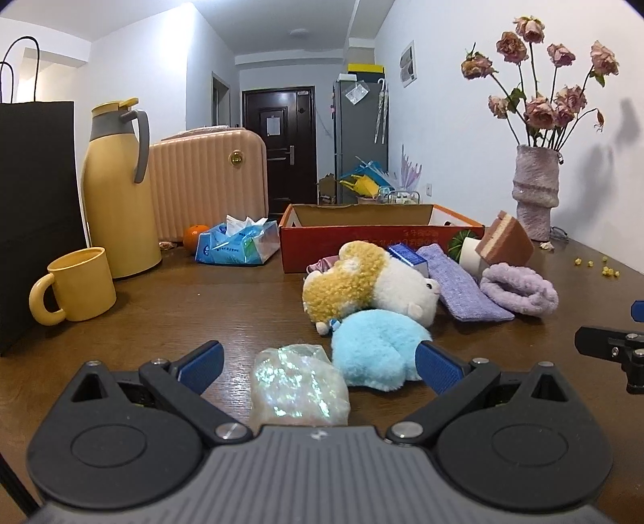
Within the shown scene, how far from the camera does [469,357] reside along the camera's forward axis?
0.805 feet

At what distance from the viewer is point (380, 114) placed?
283.4 cm

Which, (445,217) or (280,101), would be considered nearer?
(445,217)

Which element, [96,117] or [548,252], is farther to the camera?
[548,252]

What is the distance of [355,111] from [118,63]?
266.6 cm

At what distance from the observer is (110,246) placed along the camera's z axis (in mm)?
418

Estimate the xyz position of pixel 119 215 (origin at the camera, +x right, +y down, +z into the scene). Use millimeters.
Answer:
(-333, -89, 413)

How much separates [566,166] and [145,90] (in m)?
3.277

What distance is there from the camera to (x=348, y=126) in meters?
2.905

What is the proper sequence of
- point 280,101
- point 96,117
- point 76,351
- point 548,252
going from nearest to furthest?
point 76,351 → point 96,117 → point 548,252 → point 280,101

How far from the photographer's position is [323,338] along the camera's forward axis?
290mm

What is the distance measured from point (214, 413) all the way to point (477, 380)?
0.073 m

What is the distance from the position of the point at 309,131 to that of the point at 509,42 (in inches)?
174.12

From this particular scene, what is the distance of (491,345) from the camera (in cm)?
26.0

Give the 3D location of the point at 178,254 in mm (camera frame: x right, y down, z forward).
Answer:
(-289, -30, 566)

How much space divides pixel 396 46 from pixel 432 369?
119.73 inches

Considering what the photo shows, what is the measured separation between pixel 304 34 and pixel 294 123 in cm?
151.5

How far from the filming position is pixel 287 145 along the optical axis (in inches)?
177.99

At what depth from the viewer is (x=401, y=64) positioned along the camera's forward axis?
2083 mm

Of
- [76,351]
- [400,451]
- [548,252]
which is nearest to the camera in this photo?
[400,451]

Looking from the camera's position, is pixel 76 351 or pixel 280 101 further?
pixel 280 101

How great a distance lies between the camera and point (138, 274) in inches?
18.19

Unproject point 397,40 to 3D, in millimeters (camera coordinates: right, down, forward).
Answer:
(711, -2111, 2133)
